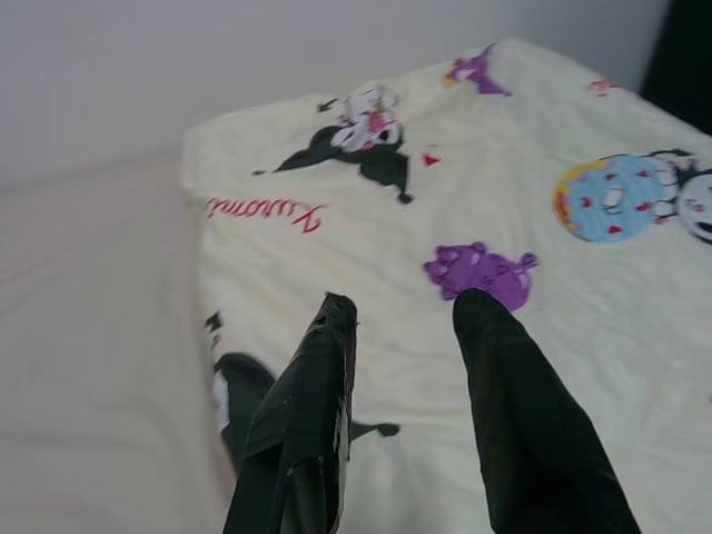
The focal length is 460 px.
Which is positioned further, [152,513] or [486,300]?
[152,513]

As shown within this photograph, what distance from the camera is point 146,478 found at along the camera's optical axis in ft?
1.283

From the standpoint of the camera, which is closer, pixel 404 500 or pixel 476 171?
pixel 404 500

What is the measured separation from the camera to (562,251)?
47.1cm

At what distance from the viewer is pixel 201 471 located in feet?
1.277

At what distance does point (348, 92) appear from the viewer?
0.729 m

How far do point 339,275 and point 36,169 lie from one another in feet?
2.141

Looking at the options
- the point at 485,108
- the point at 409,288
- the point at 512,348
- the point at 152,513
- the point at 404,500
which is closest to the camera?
the point at 512,348

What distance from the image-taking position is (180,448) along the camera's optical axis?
1.330 feet

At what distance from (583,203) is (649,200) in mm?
66

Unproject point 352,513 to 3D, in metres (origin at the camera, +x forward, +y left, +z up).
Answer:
(0.315, 0.007, -0.170)

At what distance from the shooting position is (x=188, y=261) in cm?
57.8

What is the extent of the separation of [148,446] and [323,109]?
513mm

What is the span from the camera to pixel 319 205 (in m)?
0.549

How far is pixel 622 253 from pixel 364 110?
1.343 ft

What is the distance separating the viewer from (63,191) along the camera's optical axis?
762 mm

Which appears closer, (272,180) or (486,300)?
(486,300)

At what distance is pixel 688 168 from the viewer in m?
0.518

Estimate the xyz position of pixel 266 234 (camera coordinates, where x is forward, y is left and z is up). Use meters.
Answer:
(0.520, 0.109, 0.039)

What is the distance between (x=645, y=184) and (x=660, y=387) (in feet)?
0.845

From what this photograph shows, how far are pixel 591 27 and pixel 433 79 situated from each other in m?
0.409

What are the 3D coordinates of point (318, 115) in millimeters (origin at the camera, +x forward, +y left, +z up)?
(690, 66, 234)

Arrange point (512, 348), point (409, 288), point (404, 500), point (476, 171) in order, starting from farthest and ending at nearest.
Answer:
point (476, 171) → point (409, 288) → point (404, 500) → point (512, 348)
